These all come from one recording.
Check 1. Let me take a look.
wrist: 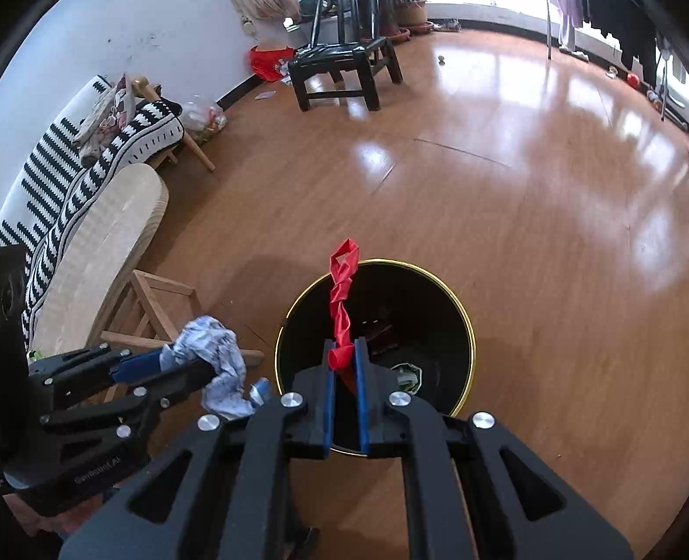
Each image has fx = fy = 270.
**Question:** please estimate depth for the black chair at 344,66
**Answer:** 33 inches, roughly.

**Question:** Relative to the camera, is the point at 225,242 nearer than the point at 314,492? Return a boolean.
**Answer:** False

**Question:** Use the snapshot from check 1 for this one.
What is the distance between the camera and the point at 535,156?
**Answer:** Around 26 inches.

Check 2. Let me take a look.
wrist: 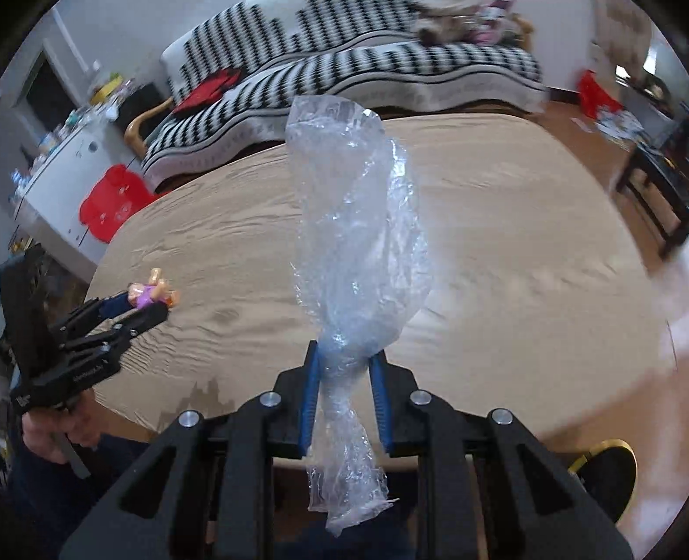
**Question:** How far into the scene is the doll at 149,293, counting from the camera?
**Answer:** Looks like 7 inches.

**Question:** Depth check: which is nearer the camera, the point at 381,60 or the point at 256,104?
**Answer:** Looks like the point at 381,60.

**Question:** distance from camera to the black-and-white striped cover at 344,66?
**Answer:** The camera is 25 inches from the black-and-white striped cover at 344,66.

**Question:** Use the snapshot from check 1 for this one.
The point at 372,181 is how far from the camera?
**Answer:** Close to 31 inches.

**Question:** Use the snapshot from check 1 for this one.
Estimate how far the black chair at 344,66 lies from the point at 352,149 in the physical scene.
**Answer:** Somewhere around 16 inches.

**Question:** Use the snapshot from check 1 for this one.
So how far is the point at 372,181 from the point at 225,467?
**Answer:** It comes to 32 inches.

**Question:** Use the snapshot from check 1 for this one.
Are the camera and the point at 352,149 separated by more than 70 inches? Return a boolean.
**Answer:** False

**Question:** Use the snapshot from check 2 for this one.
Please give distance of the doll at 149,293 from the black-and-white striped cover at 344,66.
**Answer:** They're about 33 inches apart.

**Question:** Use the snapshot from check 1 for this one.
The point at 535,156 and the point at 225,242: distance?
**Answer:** Best guess: 44 inches.

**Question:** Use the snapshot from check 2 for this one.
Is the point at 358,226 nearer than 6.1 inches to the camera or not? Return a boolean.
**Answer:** True

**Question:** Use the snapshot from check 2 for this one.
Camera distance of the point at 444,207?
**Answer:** Looks like 12 inches.

